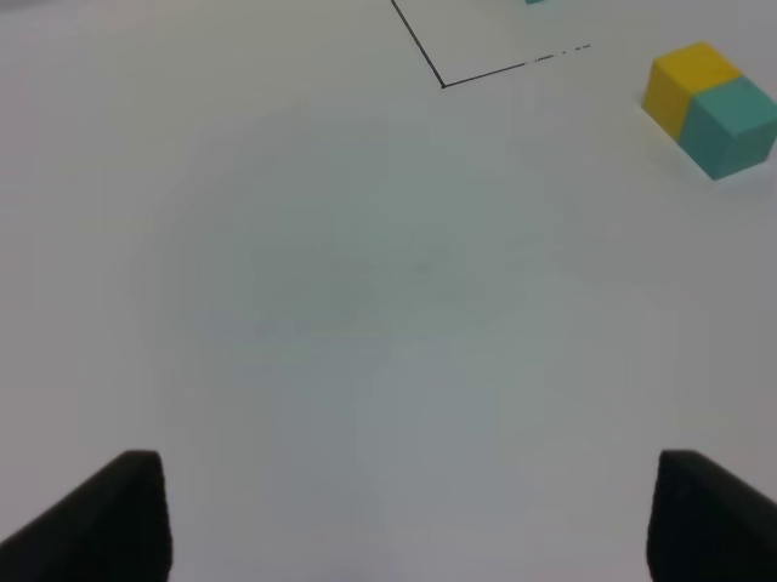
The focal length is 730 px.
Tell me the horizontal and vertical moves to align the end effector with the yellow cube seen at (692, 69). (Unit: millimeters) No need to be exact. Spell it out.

One hundred eighty millimetres to the right and twenty-five millimetres up.

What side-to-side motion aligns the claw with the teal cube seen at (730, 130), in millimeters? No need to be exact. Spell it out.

One hundred eighty-nine millimetres to the right.

